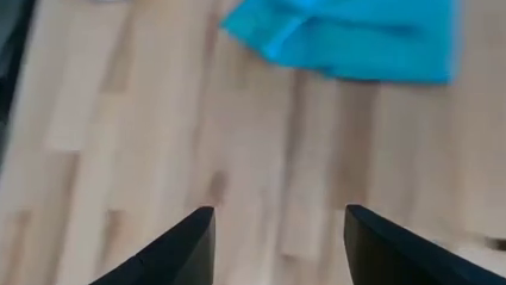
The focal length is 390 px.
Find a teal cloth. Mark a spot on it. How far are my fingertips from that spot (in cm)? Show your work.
Where the fingertips would meet: at (285, 221), depth ~ 10.9 cm
Teal cloth: at (357, 23), depth ~ 39.4 cm
Forward = object depth - fingertip depth = 39.4 - 10.9 = 28.5 cm
Right of the fingertips ~ 10.1 cm
Down from the fingertips ~ -15.3 cm
Total distance = sqrt(forward**2 + right**2 + down**2) = sqrt(28.5**2 + 10.1**2 + (-15.3)**2) = 33.9 cm
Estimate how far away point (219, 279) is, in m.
0.385
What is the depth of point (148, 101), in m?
0.425
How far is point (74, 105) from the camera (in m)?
0.435
